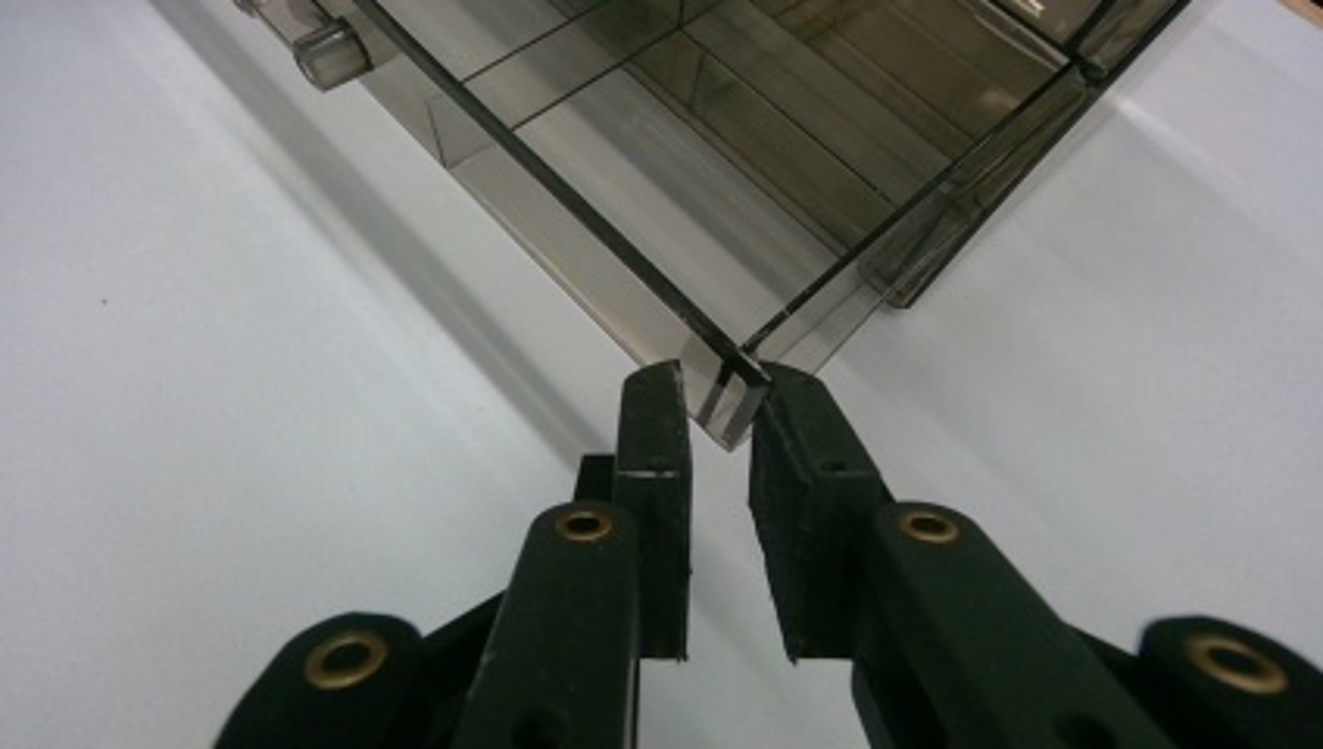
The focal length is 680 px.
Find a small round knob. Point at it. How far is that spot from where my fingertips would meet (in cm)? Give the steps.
Where the fingertips would meet: pixel (714, 413), depth ~ 11.2 cm
Small round knob: pixel (326, 54), depth ~ 10.7 cm
Forward = object depth - fingertip depth = 10.7 - 11.2 = -0.5 cm
Right of the fingertips ~ -6.2 cm
Down from the fingertips ~ -5.7 cm
Total distance = sqrt(forward**2 + right**2 + down**2) = sqrt((-0.5)**2 + (-6.2)**2 + (-5.7)**2) = 8.4 cm
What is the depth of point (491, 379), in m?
0.149
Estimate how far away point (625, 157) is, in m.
0.184
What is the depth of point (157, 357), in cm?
13.9
